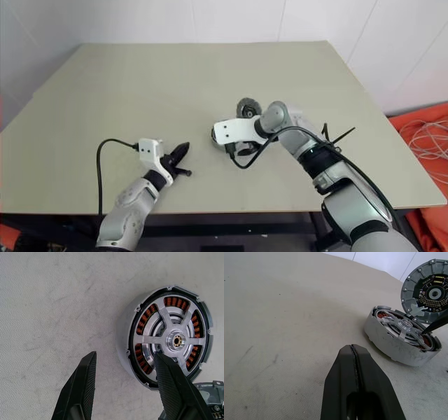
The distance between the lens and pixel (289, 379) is 11.3 centimetres.
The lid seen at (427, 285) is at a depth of 17.8 centimetres.
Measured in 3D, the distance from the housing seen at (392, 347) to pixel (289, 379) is 12.0 centimetres.
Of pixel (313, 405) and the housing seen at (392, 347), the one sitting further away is the housing seen at (392, 347).
